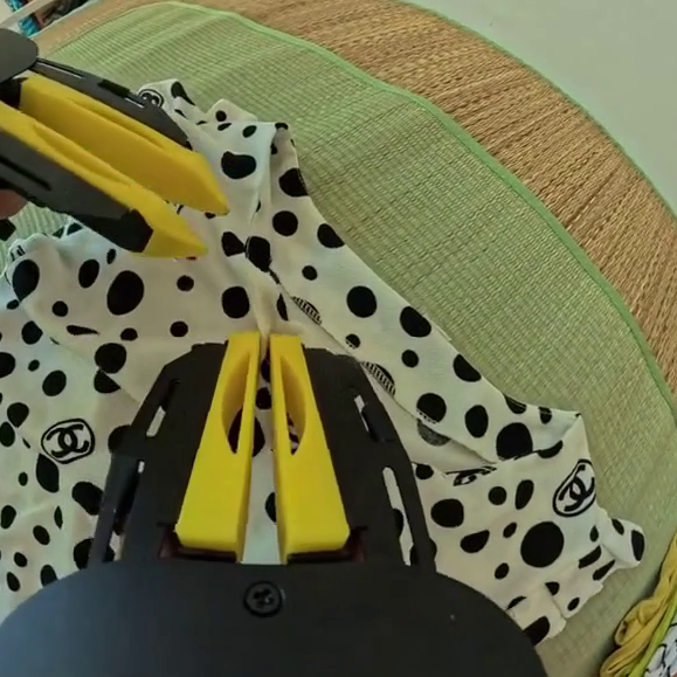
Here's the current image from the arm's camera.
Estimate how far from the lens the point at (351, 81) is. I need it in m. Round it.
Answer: About 0.26 meters from the camera.
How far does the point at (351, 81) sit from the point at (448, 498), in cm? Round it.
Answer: That's roughly 33 centimeters.
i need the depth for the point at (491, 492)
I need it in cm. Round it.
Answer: I'd say 16 centimeters.
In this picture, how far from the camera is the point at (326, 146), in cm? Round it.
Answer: 22 centimeters.
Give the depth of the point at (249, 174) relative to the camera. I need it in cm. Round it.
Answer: Around 18 centimeters.
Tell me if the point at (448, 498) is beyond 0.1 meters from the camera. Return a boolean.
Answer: True
